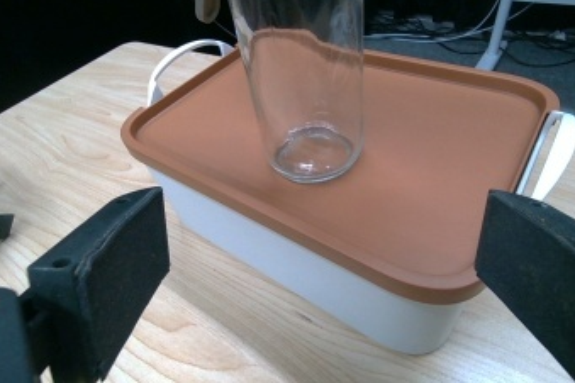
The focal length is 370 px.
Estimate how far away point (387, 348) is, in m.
0.225
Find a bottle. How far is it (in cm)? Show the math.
Location: (309, 85)
Opposite edges: (248, 80), (362, 80)
Size in pixels = 362 − 248 = 114 px
Real size ≈ 5.6 cm
Distance from the camera = focal length × real size ÷ size in pixels = 370 × 5.6 ÷ 114 = 18.2 cm
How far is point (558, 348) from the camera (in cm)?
7.1
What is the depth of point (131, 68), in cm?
58.3
